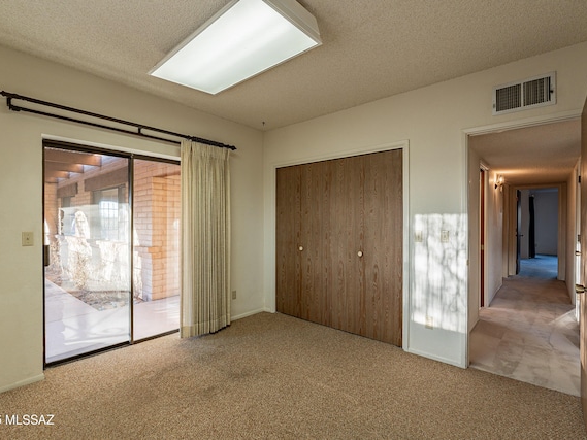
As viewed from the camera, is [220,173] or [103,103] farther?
[220,173]

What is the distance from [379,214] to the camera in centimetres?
334

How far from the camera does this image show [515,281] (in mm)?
6761

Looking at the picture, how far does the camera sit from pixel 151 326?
3474mm

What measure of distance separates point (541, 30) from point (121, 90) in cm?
358

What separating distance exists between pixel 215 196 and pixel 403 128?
89.9 inches

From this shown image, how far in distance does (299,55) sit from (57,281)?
9.60ft

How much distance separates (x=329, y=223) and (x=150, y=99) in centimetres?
247

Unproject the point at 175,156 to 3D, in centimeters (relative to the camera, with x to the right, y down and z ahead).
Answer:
(-135, -73, 344)

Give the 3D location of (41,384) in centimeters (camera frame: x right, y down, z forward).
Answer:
(-204, 134, 243)

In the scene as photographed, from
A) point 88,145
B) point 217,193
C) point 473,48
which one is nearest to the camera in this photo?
point 473,48

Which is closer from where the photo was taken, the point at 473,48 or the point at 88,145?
the point at 473,48

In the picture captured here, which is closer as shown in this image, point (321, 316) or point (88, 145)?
point (88, 145)

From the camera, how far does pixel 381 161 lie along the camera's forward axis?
10.9 feet

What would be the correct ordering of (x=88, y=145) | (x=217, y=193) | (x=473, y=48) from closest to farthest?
(x=473, y=48) → (x=88, y=145) → (x=217, y=193)

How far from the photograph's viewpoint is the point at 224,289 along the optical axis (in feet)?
12.4

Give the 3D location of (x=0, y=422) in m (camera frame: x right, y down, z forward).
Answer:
(-1.94, 1.34, 1.99)

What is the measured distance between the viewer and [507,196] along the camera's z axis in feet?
24.3

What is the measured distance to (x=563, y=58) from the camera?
232 cm

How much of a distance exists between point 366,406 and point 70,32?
3456 mm

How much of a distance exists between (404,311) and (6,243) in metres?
3.58

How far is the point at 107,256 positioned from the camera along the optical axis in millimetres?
3093

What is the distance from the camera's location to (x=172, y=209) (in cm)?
357
